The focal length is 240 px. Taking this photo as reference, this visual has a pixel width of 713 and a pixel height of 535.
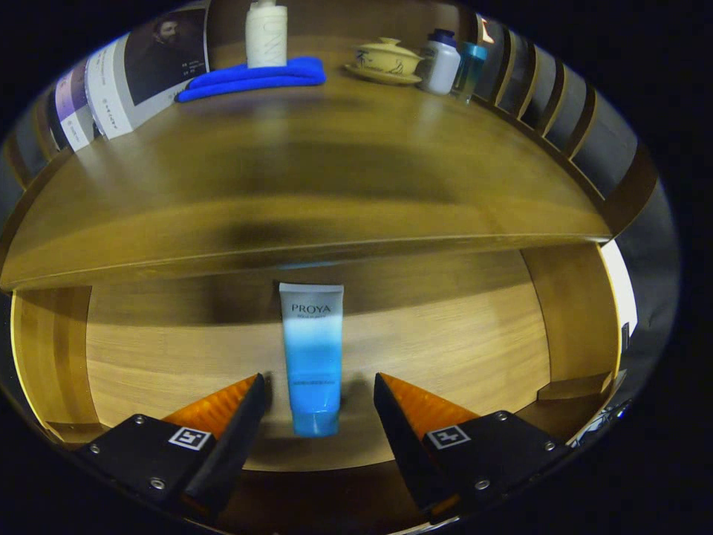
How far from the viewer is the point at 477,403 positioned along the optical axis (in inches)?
6.49

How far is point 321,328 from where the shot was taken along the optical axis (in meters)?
0.16

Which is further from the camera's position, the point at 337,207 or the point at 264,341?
the point at 264,341

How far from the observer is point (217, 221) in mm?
72

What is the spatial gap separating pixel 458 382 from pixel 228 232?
206 millimetres

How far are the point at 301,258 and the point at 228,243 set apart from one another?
0.02 metres

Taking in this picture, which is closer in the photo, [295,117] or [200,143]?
[200,143]

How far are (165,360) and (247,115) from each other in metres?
0.21

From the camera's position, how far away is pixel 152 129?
0.10 m

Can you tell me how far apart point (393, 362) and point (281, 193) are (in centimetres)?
15.4

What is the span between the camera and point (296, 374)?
13.9cm

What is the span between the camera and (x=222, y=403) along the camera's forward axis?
0.09 metres

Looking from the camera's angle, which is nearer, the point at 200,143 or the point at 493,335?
the point at 200,143

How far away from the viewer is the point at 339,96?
0.14 m

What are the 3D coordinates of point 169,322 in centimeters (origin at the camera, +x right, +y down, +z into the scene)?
(-14.3, 4.9, 14.3)

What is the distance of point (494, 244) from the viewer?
92 millimetres

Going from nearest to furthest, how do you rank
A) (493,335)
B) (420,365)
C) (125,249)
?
(125,249) → (420,365) → (493,335)

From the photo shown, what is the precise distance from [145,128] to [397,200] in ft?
0.69

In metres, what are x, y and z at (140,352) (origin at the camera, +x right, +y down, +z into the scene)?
(-0.169, 0.078, 0.124)

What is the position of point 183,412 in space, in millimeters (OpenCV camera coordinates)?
(-75, 76, 69)

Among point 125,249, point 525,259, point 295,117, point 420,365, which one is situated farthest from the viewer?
point 525,259

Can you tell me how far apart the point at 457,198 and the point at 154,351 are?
229mm

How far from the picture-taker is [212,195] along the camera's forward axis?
3.05 inches
